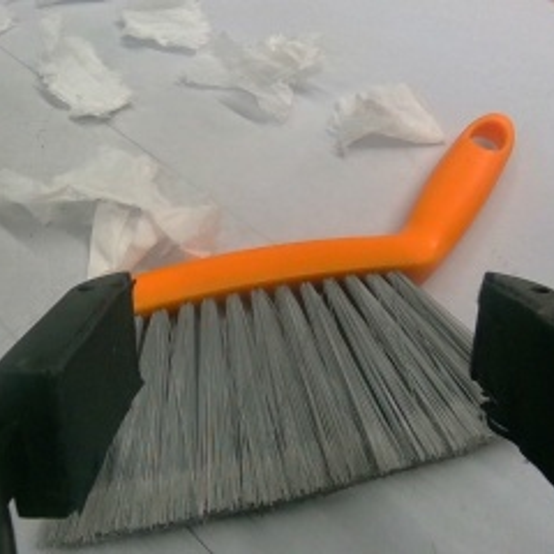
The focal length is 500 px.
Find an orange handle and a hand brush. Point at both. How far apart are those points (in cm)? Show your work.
Orange handle: pixel (412, 250), depth ~ 17.5 cm
Hand brush: pixel (310, 393), depth ~ 14.4 cm
Gap in the image plane ~ 5.8 cm
Depth gap = 17.5 - 14.4 = 3.1 cm
Straight-line distance = sqrt(gap in the image plane**2 + depth gap**2) = sqrt(5.8**2 + 3.1**2) = 6.6 cm
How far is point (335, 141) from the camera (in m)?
0.23
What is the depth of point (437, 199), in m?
0.20
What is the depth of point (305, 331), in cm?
15.6
